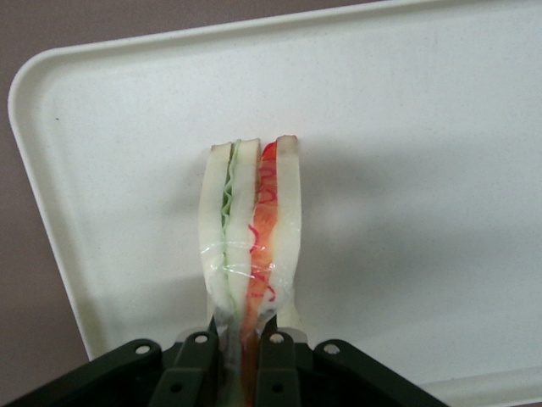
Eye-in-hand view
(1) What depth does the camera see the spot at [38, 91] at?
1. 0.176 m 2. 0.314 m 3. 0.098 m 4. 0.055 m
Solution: 1.
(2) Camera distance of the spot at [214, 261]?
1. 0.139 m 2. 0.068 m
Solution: 1.
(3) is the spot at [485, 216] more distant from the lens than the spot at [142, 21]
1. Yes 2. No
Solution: 1.
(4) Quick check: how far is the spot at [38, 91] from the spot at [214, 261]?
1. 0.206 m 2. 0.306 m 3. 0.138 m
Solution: 3.
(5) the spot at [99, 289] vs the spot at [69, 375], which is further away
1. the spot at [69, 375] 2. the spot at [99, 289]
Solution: 2.
